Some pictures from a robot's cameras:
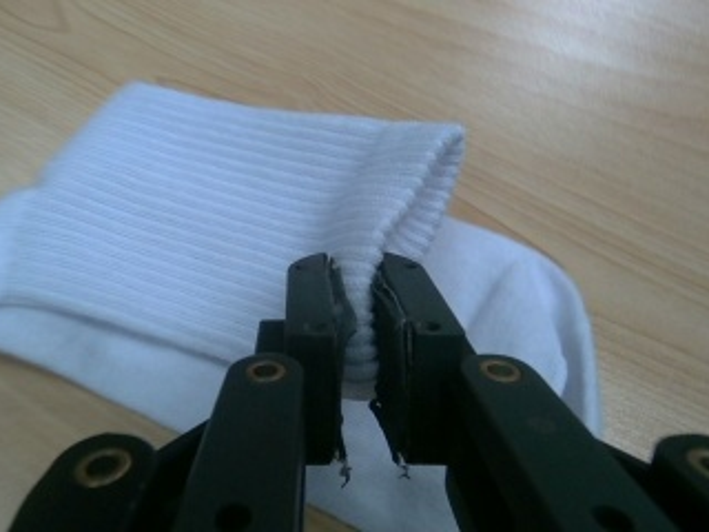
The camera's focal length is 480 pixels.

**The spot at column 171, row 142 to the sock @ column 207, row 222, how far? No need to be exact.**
Roughly 26 mm.

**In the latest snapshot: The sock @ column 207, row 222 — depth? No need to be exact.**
Maybe 105 mm.

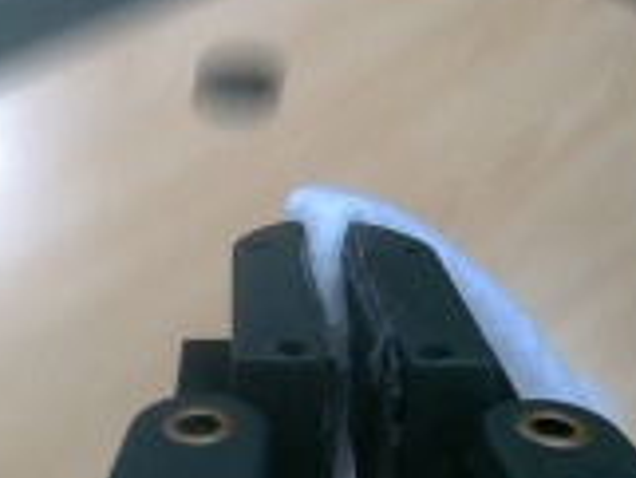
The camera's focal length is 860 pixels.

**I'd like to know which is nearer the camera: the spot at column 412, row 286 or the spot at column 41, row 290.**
The spot at column 412, row 286 is closest.

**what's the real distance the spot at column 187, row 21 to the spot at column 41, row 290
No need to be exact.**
Estimated: 219 mm.

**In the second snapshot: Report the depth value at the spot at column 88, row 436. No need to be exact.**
It's roughly 327 mm from the lens.

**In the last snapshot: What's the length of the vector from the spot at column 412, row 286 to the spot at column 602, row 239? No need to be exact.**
Around 347 mm.

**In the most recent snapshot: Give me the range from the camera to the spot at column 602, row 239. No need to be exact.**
About 422 mm.

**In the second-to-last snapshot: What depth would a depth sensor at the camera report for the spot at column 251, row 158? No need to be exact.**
That's 117 mm.

